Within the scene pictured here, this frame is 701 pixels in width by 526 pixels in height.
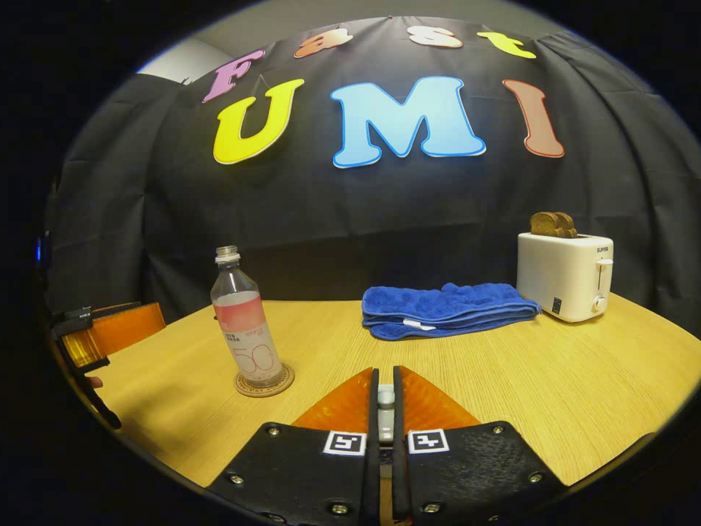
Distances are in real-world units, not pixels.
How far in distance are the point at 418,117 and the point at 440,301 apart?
0.51 m

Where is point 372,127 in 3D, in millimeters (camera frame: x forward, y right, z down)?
(500, 43, -393)

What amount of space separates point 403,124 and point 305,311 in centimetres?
58.4

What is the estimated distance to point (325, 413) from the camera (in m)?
0.09

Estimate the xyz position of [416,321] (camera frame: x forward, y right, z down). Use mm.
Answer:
(369, 110, 113)

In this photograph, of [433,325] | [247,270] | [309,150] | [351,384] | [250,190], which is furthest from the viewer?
[247,270]

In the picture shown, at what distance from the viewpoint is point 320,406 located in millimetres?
92

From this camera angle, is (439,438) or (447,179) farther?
(447,179)

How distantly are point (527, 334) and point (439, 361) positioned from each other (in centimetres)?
16.4

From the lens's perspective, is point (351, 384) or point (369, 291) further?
point (369, 291)

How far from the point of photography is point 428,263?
0.53m

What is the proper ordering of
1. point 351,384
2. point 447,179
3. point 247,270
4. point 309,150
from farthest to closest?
point 247,270, point 309,150, point 447,179, point 351,384

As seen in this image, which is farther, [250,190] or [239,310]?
[250,190]

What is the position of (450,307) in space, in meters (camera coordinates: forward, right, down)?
(0.386, 0.179, 0.093)

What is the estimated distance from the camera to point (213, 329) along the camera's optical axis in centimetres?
46.5

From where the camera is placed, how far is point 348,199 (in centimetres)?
54.5

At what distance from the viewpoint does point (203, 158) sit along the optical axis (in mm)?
621

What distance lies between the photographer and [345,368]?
11.14 inches

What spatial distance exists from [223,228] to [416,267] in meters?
0.59

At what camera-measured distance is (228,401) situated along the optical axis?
208 mm

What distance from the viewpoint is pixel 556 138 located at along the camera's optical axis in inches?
14.65

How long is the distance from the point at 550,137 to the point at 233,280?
821mm

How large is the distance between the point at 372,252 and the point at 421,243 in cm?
12.1
